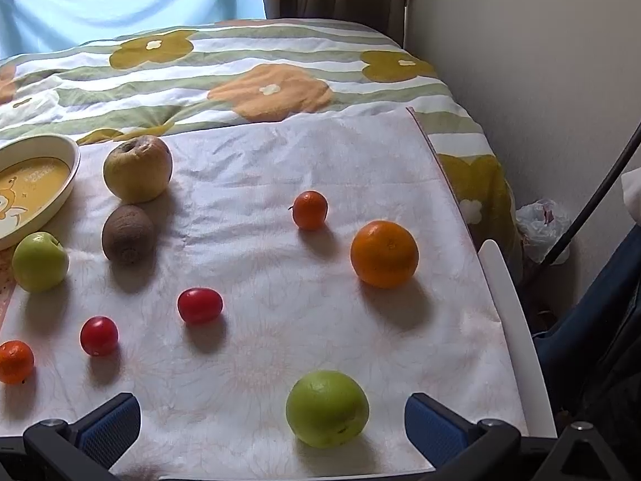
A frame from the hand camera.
Prompt: Does the small mandarin at pixel (310, 209) stretch wider than 5 centimeters?
Response: No

Prompt: How wide does the green fruit at pixel (326, 408) measure?
Response: Around 5.4 centimeters

Prompt: How much distance lies between the green fruit at pixel (326, 408) and the small mandarin at pixel (310, 209), point to point?
Response: Around 19.6 centimeters

Prompt: From where this photo was taken, how far away is the green fruit at pixel (326, 408)?
Response: Around 25.1 centimeters

Prompt: Give me the range from the camera to the small mandarin at pixel (310, 209).
Response: Around 37.7 centimeters

